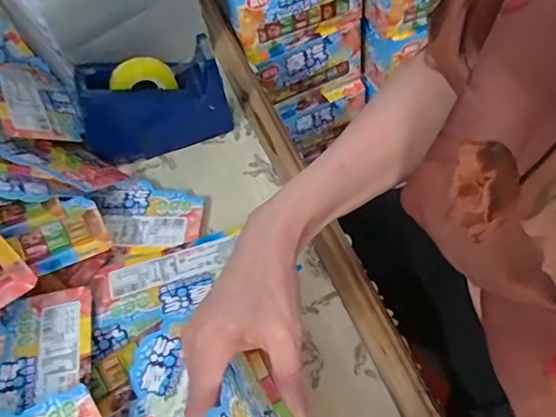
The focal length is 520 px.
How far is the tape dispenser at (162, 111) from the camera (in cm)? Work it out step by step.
Endpoints: (83, 121), (225, 90)
True size ≈ 13.6 cm
Size in the image = √((225 - 83)² + (121 - 90)²) = 145 px
Distance = focal length · true size / size in the image = 520 · 13.6 / 145 = 48.8 cm
